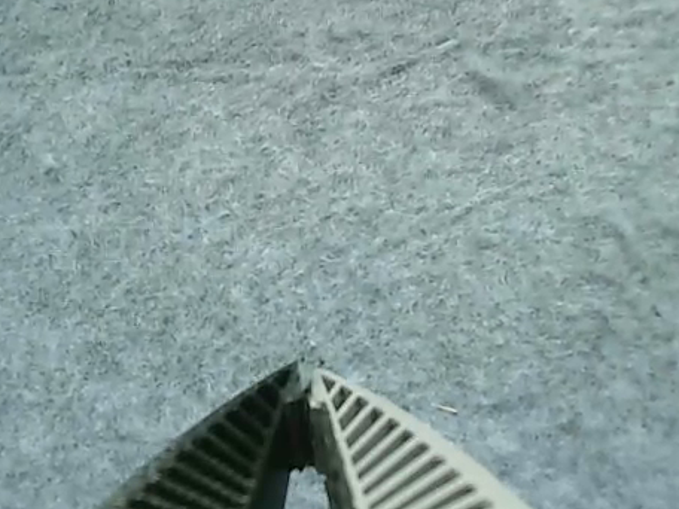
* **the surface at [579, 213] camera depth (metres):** 0.157
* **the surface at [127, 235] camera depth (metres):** 0.194
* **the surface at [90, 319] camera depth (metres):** 0.188
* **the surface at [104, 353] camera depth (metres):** 0.183
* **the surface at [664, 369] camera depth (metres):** 0.141
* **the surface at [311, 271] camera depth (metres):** 0.172
